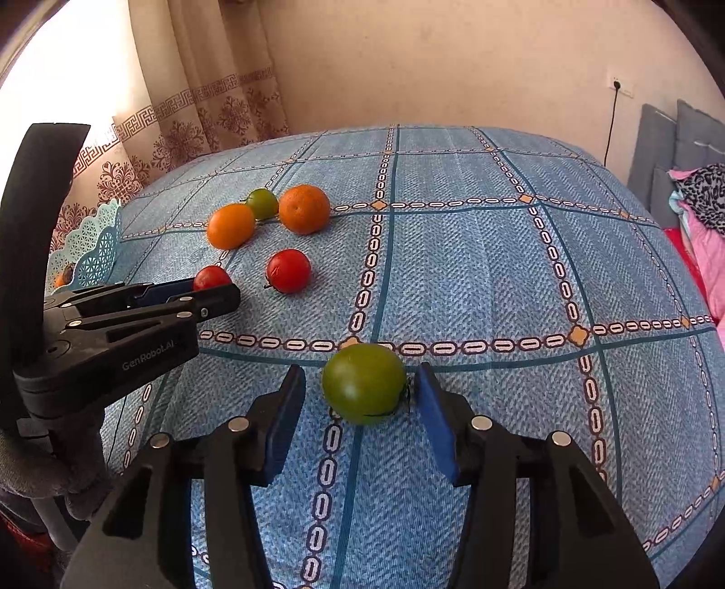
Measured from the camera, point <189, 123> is 52 cm away.
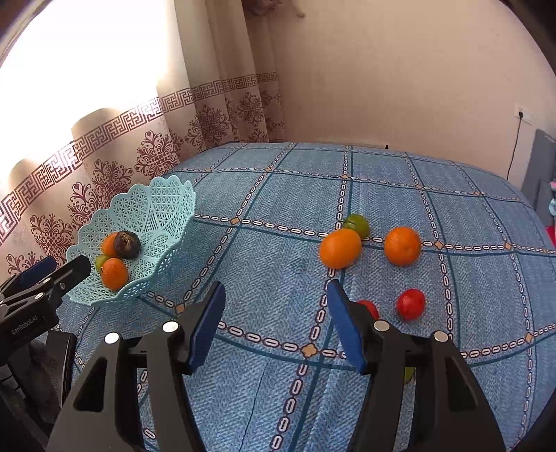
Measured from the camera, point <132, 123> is 36 cm away.
